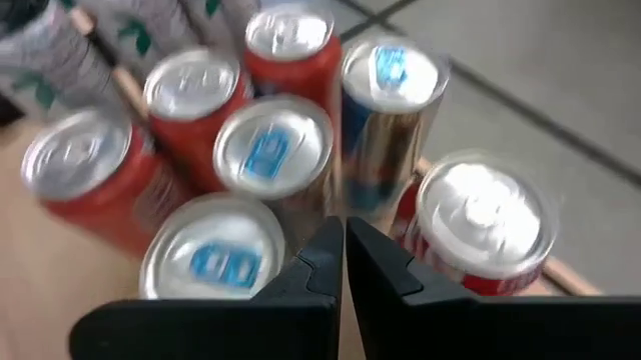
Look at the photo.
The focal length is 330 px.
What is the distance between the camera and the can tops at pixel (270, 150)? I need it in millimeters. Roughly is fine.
143 millimeters
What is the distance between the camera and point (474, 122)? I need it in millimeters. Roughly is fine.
1454 millimeters
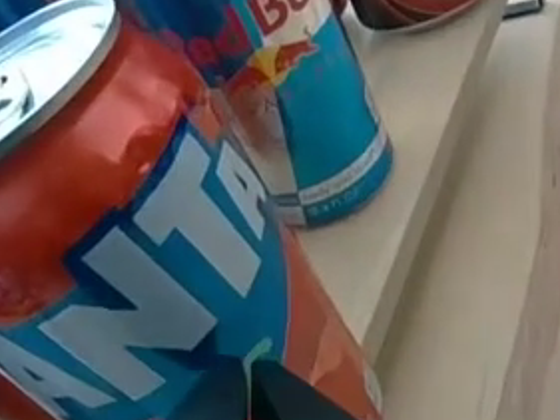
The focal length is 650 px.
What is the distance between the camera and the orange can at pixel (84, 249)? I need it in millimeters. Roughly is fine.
91 millimeters
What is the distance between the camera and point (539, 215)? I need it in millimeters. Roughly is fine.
262 millimeters
